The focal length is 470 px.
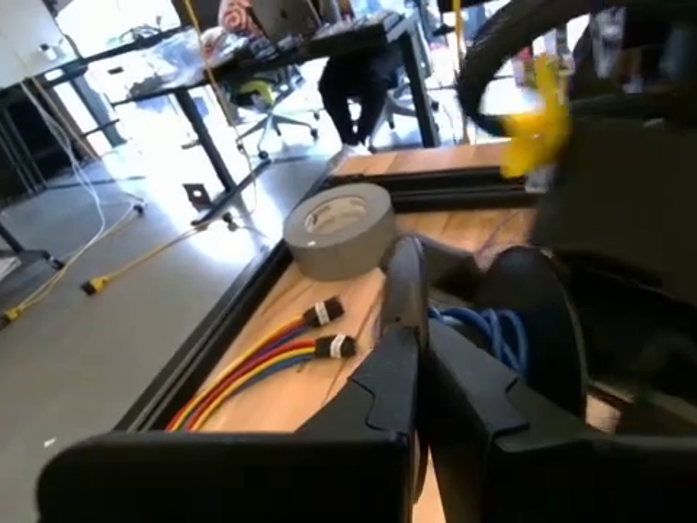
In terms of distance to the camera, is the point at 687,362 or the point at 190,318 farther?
the point at 190,318

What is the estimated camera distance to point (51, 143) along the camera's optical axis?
13.216ft

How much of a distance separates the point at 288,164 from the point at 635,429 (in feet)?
10.915

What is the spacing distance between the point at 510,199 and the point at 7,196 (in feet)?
14.831

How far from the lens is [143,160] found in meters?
4.316

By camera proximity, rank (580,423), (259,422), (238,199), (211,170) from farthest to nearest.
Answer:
(211,170), (238,199), (259,422), (580,423)

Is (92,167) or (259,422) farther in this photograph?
(92,167)

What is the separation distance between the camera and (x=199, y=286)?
7.456 ft

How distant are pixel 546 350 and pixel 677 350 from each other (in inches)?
1.63

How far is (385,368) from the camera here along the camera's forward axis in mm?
77

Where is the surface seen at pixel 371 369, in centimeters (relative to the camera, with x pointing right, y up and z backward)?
(0.4, -1.8, -7.7)

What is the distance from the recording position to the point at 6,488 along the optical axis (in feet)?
5.106

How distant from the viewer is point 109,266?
277.4cm

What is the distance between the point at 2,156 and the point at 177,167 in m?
1.365

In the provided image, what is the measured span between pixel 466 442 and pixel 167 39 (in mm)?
3226

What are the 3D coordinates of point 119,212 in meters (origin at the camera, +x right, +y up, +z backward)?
(-1.656, 0.352, -3.451)

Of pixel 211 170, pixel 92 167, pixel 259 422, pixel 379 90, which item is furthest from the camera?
pixel 92 167

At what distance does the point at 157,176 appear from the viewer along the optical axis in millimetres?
3889

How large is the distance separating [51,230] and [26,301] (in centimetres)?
108.9

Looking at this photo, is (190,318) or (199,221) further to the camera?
(199,221)

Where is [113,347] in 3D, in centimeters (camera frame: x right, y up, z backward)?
(-101.7, -37.6, -206.0)

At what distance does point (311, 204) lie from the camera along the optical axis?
24.33 inches

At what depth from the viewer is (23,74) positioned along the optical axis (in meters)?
3.547
